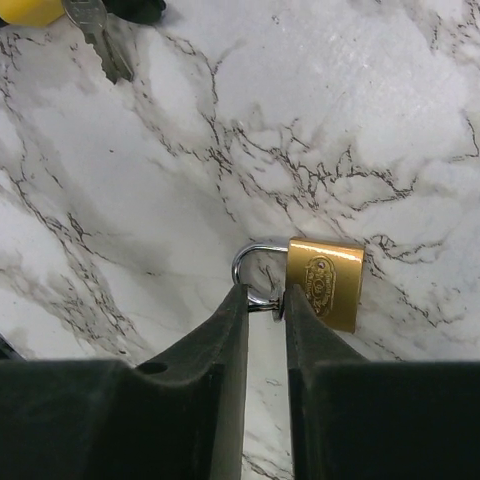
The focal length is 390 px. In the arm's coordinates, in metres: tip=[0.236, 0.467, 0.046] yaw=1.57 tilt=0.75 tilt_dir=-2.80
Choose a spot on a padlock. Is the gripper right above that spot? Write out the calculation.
Padlock: pixel (326, 269)
Going straight down, the gripper lands at: (290, 275)
Offset right in the image ≈ 0.019 m
Offset up in the image ≈ 0.007 m
Image right, in the arm's axes = (cos(yaw), sin(yaw)) = (cos(1.57), sin(1.57)) = (0.001, 1.000)
Image up, in the arm's axes = (-sin(yaw), cos(yaw)) = (-1.000, 0.001)
Move = offset right × image right + offset up × image up = 0.019 × (0.001, 1.000) + 0.007 × (-1.000, 0.001) = (-0.007, 0.019) m
New position = tip + move = (0.236, 0.467) + (-0.007, 0.019) = (0.229, 0.486) m
Distance to move = √((-0.007)² + 0.019²) = 0.02025 m
Lined up (within 0.02 m)? 0.02025 ≥ 0.02, so no
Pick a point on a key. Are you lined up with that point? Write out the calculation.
Key: pixel (115, 64)
Going straight down, the gripper lands at: (290, 275)
Offset right in the image ≈ -0.078 m
Offset up in the image ≈ 0.095 m
Image right, in the arm's axes = (cos(yaw), sin(yaw)) = (cos(1.57), sin(1.57)) = (0.001, 1.000)
Image up, in the arm's axes = (-sin(yaw), cos(yaw)) = (-1.000, 0.001)
Move = offset right × image right + offset up × image up = -0.078 × (0.001, 1.000) + 0.095 × (-1.000, 0.001) = (-0.095, -0.078) m
New position = tip + move = (0.236, 0.467) + (-0.095, -0.078) = (0.141, 0.389) m
Distance to move = √((-0.095)² + (-0.078)²) = 0.123 m
Lined up (within 0.02 m)? 0.123 ≥ 0.02, so no
